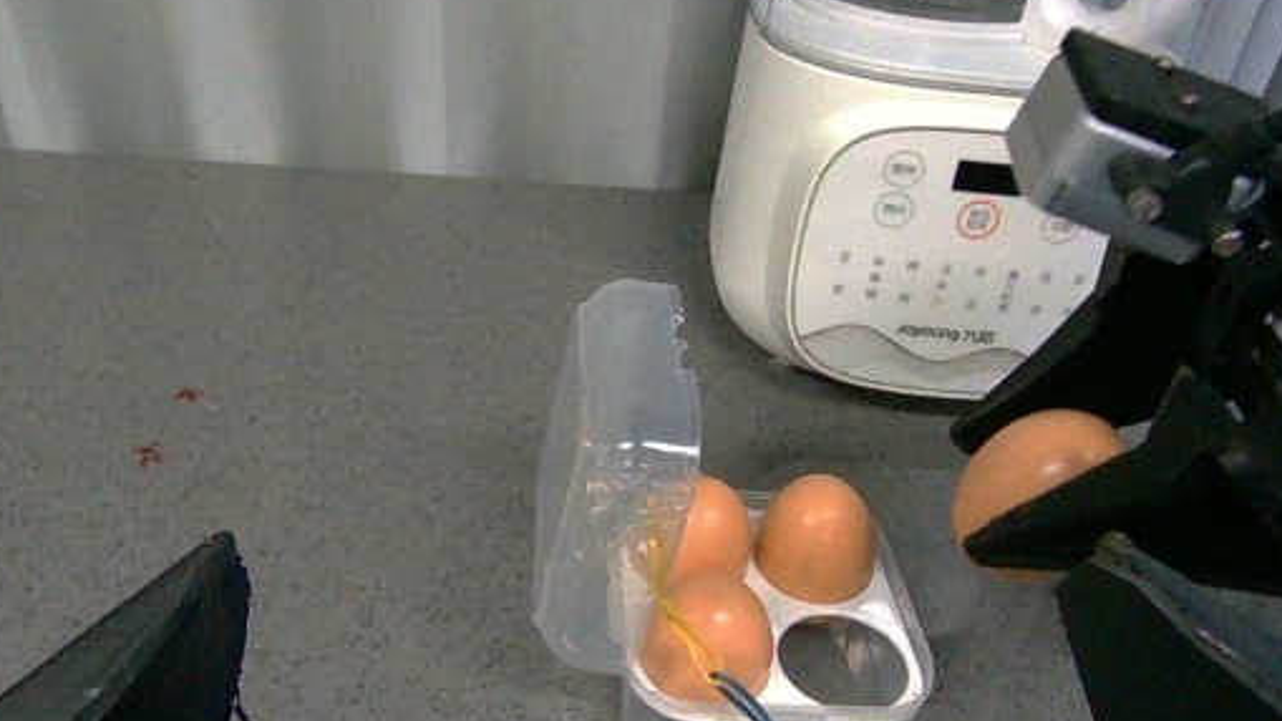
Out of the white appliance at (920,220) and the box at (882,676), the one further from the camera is the white appliance.
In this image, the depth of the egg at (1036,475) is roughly 0.258 m.
